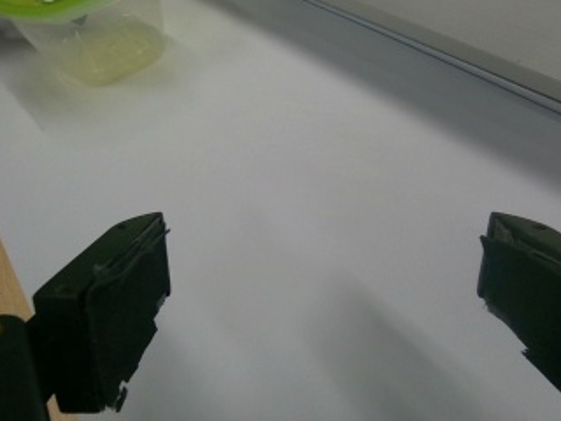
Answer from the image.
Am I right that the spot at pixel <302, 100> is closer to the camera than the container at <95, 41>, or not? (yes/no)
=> Yes.
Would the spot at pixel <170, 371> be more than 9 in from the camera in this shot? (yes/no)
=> No.
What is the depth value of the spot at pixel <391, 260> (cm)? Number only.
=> 15.7
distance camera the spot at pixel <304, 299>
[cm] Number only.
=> 15.3
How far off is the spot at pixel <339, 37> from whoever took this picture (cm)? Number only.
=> 24.4
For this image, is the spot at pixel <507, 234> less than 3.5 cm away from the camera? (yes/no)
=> No.
